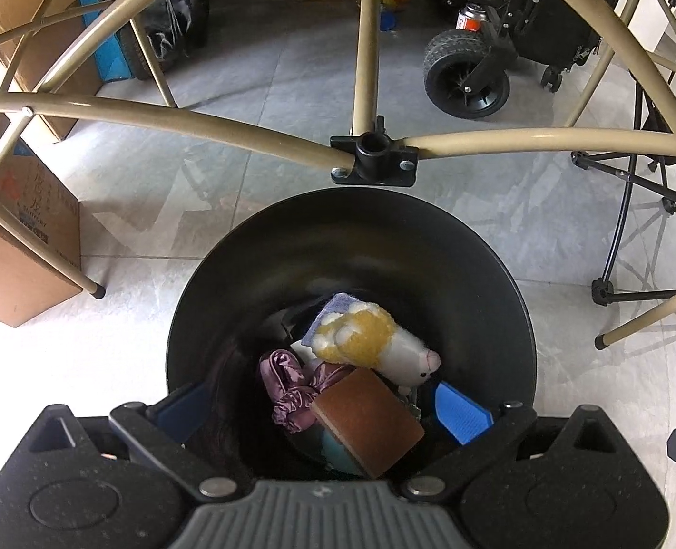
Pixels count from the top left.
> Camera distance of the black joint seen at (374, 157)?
About 19 cm.
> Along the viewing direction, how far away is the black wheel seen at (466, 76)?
About 55 cm from the camera.
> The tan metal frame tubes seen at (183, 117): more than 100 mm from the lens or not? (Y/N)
Y
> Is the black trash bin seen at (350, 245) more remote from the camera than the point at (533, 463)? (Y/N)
Y
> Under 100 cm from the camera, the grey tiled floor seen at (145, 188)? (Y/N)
Y
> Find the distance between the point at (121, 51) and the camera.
66 cm from the camera.
